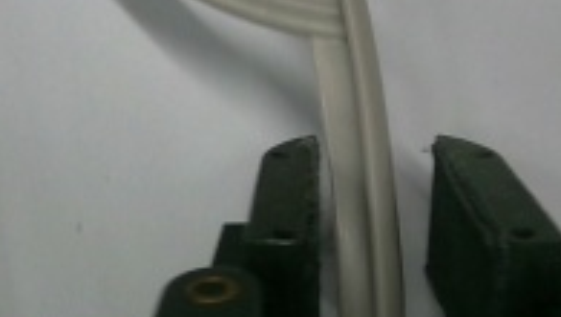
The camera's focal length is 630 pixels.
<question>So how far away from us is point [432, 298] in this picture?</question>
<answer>Seen from the camera, point [432, 298] lies at a depth of 9.0 centimeters.</answer>
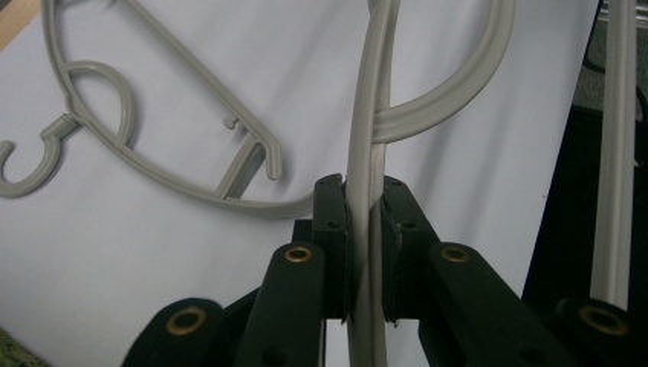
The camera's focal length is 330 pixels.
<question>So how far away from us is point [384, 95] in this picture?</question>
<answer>Seen from the camera, point [384, 95] lies at a depth of 9.6 centimeters.</answer>
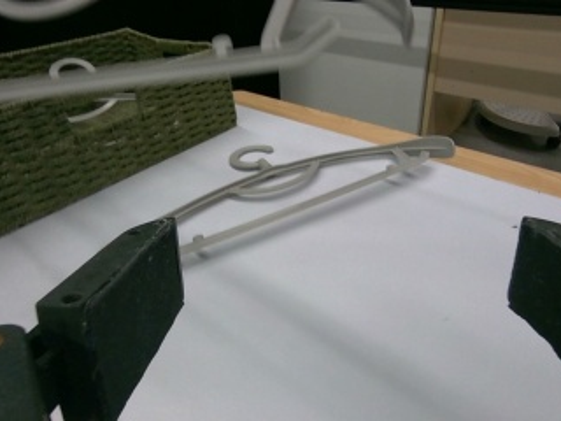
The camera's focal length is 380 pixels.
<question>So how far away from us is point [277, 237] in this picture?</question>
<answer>Seen from the camera, point [277, 237] lies at a depth of 37.8 centimeters.</answer>
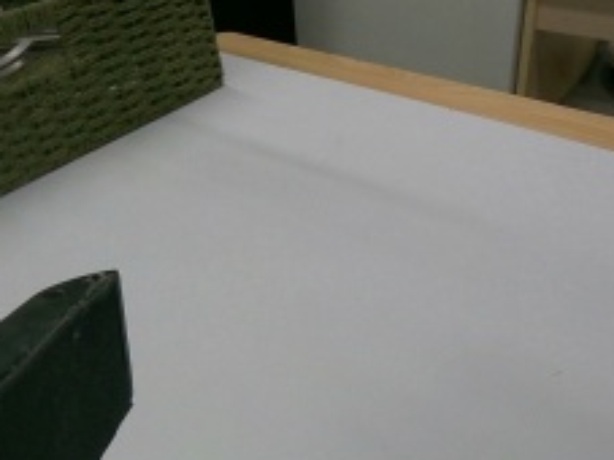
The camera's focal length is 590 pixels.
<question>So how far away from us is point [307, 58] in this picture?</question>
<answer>Seen from the camera, point [307, 58] lies at a depth of 66.3 centimeters.</answer>
